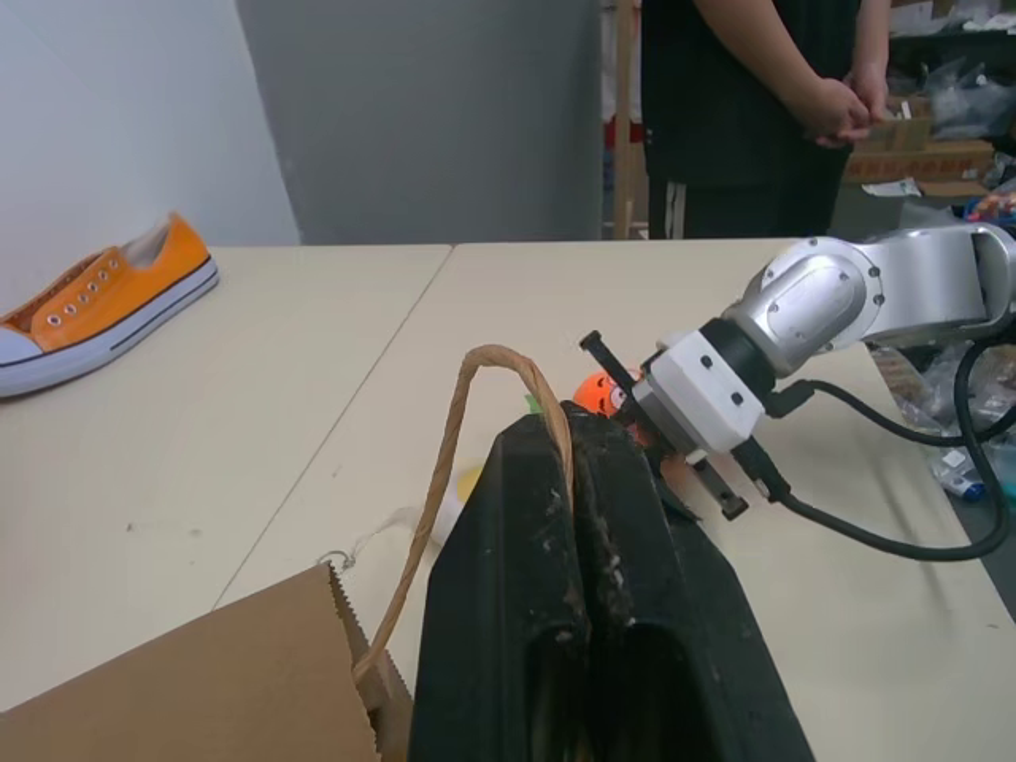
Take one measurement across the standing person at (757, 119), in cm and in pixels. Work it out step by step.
True size ~ 32.6 cm
Opposite edges: (643, 119), (881, 119)
Apparent size = 881 - 643 = 238 px
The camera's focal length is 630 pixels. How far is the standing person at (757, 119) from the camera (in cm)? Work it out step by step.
Distance from the camera = focal length * true size / apparent size = 630 * 32.6 / 238 = 86.3 cm
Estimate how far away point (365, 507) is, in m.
0.377
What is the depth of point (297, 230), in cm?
102.9
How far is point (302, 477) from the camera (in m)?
0.404
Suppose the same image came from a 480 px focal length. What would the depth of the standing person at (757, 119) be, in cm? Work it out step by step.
Distance from the camera = focal length * true size / apparent size = 480 * 32.6 / 238 = 65.7 cm
